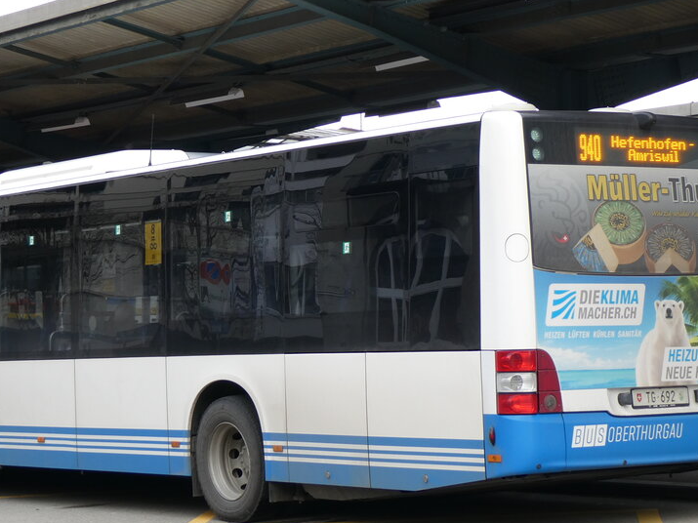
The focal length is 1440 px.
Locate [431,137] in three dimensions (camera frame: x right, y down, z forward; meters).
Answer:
(0.58, -0.87, 10.06)

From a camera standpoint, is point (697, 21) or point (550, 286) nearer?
point (550, 286)

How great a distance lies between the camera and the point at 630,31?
1551 centimetres

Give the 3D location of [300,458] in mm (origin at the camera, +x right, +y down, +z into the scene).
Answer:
(-372, 1497, 10928)

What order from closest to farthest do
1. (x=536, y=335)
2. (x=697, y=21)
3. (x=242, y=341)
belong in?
(x=536, y=335) < (x=242, y=341) < (x=697, y=21)

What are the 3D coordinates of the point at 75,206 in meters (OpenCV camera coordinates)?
(-2.53, -0.51, 13.20)

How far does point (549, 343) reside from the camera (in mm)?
9578

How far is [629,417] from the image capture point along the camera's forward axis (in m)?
9.92

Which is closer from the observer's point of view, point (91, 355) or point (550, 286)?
point (550, 286)

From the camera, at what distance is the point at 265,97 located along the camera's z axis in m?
19.0

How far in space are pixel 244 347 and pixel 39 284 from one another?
3021mm

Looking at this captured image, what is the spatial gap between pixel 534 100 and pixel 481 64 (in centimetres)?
115

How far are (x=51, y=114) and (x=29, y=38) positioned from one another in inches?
185

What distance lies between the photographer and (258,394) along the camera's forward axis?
11.2m

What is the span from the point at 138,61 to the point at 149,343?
545 cm

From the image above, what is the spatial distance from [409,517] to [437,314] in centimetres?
253

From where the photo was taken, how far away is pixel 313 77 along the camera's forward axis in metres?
17.7

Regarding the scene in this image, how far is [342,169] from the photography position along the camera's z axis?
10.7 m

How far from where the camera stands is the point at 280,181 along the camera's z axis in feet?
36.7

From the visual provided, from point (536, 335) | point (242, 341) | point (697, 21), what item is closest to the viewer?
point (536, 335)

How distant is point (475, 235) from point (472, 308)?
491 mm

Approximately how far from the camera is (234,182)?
38.0ft

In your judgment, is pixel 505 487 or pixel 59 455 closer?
pixel 505 487
